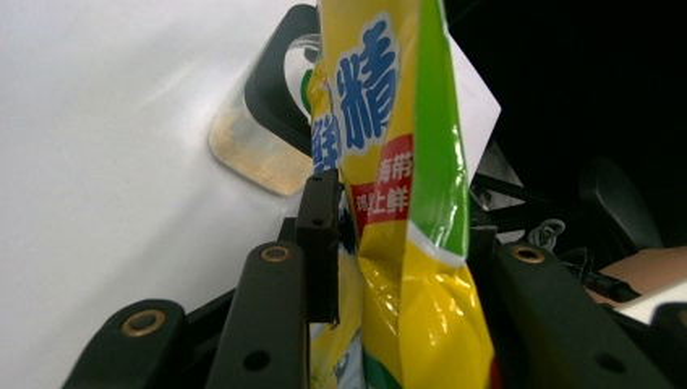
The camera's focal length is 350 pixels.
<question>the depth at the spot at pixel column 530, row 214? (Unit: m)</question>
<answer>Approximately 1.361 meters.</answer>
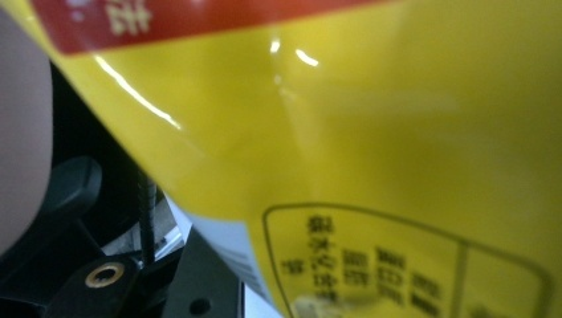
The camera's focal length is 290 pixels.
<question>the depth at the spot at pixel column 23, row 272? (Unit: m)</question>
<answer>Approximately 0.248 meters.</answer>
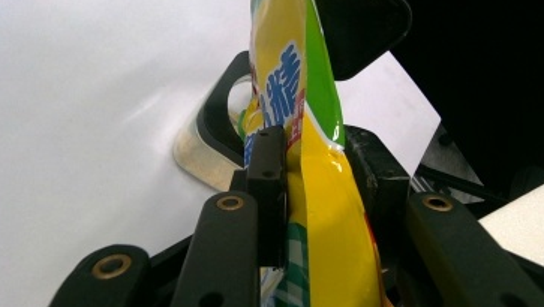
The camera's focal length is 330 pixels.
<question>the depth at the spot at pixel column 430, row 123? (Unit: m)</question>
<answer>Approximately 0.439 meters.</answer>
